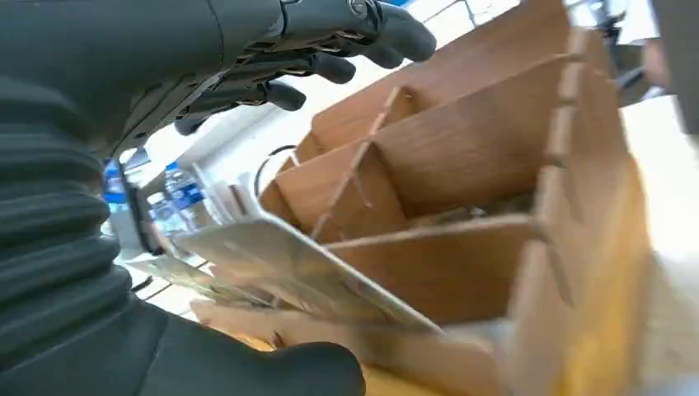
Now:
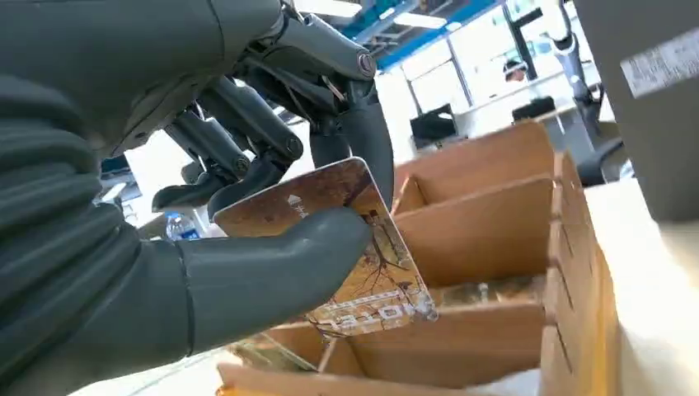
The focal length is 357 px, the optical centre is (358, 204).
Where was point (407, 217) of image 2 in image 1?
[390, 129]
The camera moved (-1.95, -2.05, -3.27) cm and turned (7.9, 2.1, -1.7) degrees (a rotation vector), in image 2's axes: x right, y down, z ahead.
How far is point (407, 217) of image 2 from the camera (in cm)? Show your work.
In image 1: (390, 129)
Lens distortion: small
Without the rotation = (390, 129) rotated by (-7.9, -2.1, 1.7) degrees = (378, 180)
Parallax in y = 180 - 217 = -37 px
Pixels from centre = 180 - 204 = -24 px
Depth = (focal length * move down - pixels from centre * move ahead) / parallax = (357 * (-2.05) - (-24) * (-3.27)) / (-37) = (-731.85 - 78.48) / (-37) = -810.33 / (-37) = 21.9 cm
